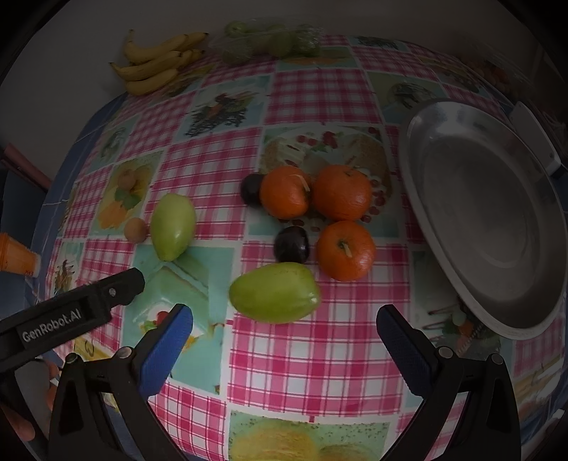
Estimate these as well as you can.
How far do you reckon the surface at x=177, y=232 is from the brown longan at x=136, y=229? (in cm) That's roughly 6.3 cm.
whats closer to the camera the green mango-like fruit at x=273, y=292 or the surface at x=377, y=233 The green mango-like fruit at x=273, y=292.
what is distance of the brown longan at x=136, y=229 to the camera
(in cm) Roughly 16.6 cm from the viewpoint.
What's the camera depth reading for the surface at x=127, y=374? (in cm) 4.8 cm.
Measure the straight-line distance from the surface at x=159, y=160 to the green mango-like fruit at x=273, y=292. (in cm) Looks like 21.3 cm.
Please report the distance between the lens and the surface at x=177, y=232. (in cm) The camera is 14.3 cm from the surface at x=177, y=232.
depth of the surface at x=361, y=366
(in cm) Around 11.7 cm.
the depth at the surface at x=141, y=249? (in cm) It's roughly 17.8 cm from the lens.
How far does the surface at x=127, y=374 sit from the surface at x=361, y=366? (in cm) They're about 12.8 cm apart.
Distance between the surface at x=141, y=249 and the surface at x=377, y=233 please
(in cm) About 20.7 cm apart.
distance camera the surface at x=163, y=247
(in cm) I'd estimate 14.2 cm.
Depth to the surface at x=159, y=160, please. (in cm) Around 21.5 cm.
